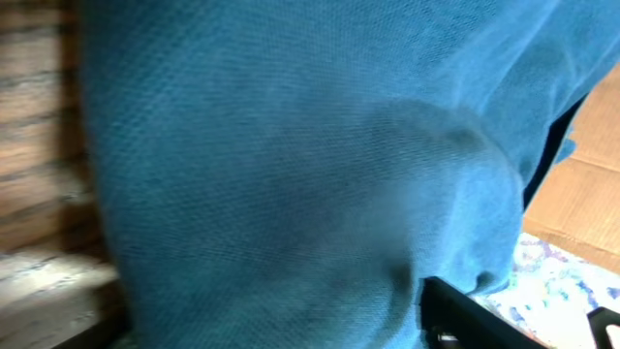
Distance of the cloth at (320, 129) from the lens in millimetres?
81 millimeters

What left/right and up/down correction puts the cloth at (320, 129) dead ahead of the jaws in millimetres?
right 3 millimeters, up 47 millimeters

